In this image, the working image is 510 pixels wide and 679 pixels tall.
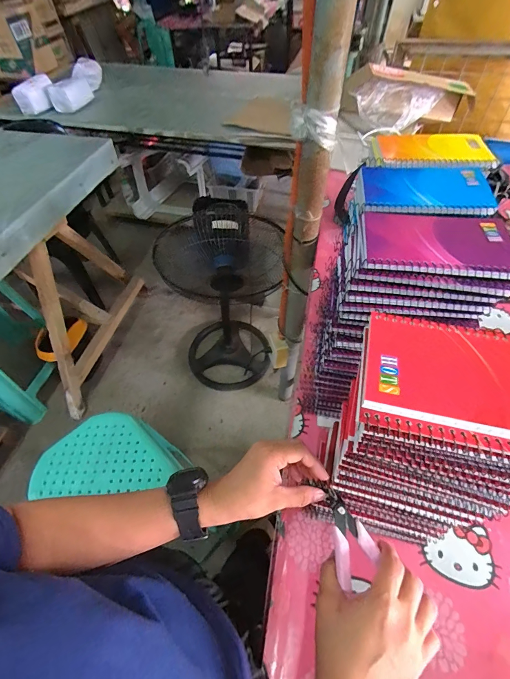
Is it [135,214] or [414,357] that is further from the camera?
[135,214]

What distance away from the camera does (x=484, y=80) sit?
3.084 feet

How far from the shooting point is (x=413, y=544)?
388 mm

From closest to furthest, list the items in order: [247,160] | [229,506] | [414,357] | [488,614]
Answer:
1. [414,357]
2. [229,506]
3. [488,614]
4. [247,160]

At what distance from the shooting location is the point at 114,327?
4.838ft

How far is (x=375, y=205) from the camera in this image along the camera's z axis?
0.348 metres

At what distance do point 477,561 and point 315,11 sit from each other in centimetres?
77.3

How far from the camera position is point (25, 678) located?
0.141 m

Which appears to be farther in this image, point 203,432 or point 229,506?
point 203,432

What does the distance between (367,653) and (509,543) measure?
27.5 cm

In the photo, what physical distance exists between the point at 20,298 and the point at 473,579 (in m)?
1.668

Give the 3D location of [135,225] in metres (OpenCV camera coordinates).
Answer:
(-0.785, -0.745, 2.075)

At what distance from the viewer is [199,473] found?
0.331m

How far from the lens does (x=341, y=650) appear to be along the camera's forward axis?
0.241m

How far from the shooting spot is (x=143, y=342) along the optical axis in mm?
1604

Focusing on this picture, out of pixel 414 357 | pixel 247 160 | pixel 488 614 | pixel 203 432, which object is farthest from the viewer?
pixel 247 160

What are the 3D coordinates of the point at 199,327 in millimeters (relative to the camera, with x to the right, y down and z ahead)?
(-294, -62, 1664)

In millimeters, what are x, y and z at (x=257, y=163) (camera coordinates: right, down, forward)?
(8, -827, 1513)

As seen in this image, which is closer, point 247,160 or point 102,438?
point 102,438

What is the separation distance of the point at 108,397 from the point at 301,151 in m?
1.290

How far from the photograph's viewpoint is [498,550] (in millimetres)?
384

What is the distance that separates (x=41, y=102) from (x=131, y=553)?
85.35 inches

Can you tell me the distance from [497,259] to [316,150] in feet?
1.433
